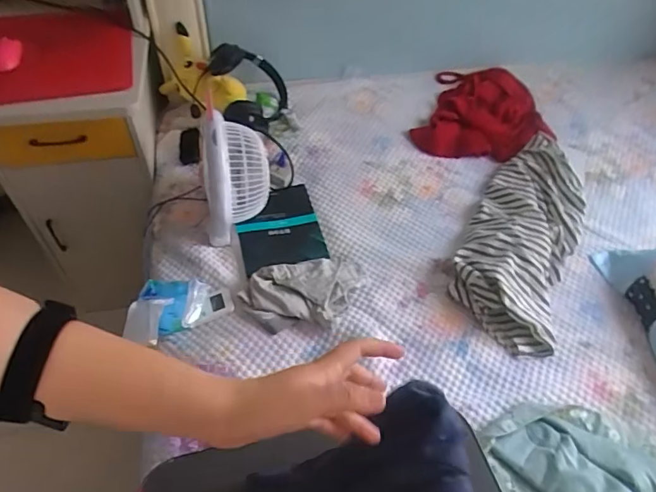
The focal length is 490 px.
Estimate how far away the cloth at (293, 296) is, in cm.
101.8
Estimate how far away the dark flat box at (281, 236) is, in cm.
115.9
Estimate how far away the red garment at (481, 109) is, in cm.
138.3
